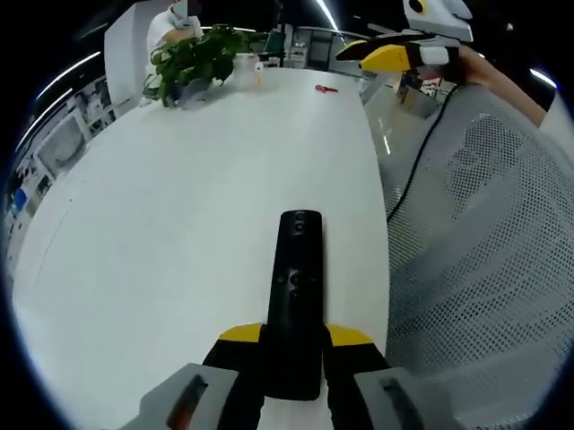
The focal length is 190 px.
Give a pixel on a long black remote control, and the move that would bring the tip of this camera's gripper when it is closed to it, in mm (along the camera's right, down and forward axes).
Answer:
(297,286), offset (3, -14, -4)

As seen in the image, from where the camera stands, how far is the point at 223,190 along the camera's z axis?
0.671 ft

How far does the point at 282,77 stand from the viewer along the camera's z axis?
67.7 cm

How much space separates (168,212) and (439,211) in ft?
0.973

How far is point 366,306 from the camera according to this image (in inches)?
5.49

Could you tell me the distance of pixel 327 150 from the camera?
27.0 cm

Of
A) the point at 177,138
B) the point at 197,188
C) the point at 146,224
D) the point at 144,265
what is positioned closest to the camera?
the point at 144,265

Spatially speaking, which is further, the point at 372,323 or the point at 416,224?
the point at 416,224

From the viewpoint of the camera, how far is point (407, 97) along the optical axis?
3.336 m

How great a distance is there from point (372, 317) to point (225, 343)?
11.4cm

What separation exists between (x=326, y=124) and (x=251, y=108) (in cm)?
18.7

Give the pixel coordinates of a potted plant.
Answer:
[193,58]

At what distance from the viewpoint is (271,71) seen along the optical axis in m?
0.827

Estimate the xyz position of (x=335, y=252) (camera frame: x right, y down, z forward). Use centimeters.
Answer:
(3.6, 2.0, 16.9)

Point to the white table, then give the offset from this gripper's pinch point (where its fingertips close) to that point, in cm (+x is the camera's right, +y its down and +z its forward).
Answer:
(179, 224), offset (-12.1, -5.7, 4.8)

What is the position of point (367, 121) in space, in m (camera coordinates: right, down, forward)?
(0.171, -0.264, 0.380)

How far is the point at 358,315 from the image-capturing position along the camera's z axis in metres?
0.135

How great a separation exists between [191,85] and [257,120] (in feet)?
0.881

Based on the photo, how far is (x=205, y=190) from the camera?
203 millimetres

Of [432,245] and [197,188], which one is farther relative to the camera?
[197,188]

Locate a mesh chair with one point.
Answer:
[484, 252]
